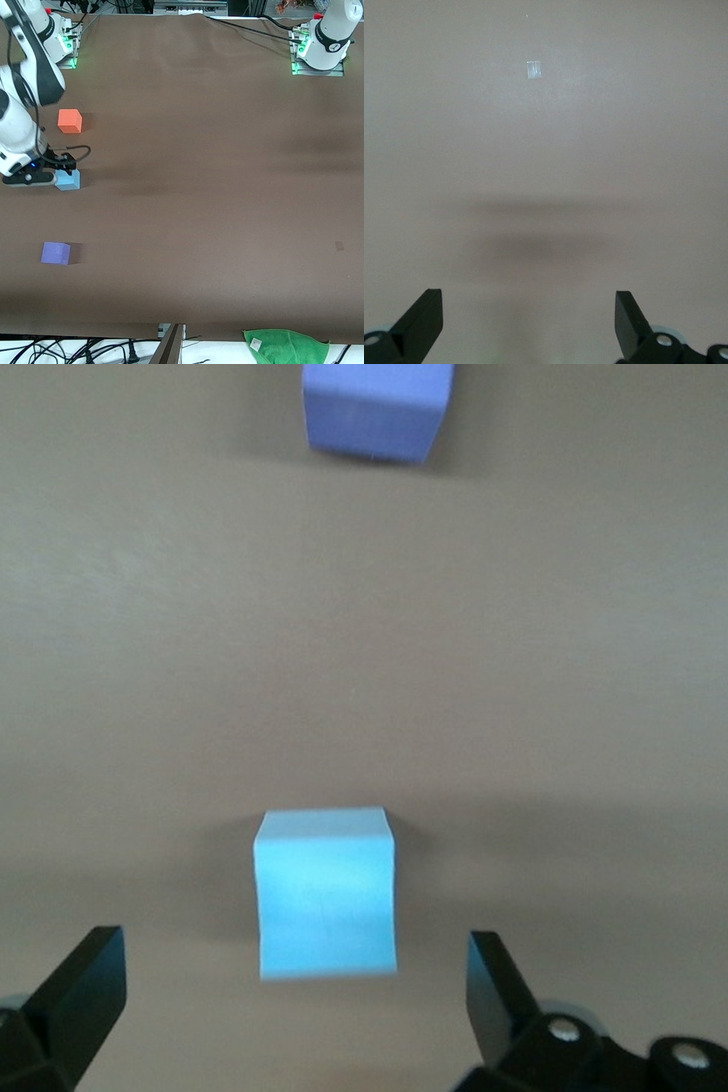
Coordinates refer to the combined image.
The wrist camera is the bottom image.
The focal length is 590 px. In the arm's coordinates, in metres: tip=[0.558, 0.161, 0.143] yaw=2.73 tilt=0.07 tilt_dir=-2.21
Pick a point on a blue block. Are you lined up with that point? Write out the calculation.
Blue block: pixel (325, 892)
Spot straight below the gripper: (309, 860)
Error right in the picture ~ 0.006 m
Error up in the picture ~ -0.014 m
Picture right, in the arm's axes = (cos(yaw), sin(yaw)) = (cos(2.73), sin(2.73)) = (-0.916, 0.400)
Picture up, in the arm's axes = (-sin(yaw), cos(yaw)) = (-0.400, -0.916)
Move = error right * picture right + error up * picture up = 0.006 * (-0.916, 0.400) + (-0.014) * (-0.400, -0.916) = (0.000, 0.015) m
New position = tip + move = (0.558, 0.161) + (0.000, 0.015) = (0.558, 0.176) m
Distance to move = sqrt(0.000**2 + 0.015**2) = 0.015 m
Lined up (within 0.02 m)? 0.015 < 0.02, so yes
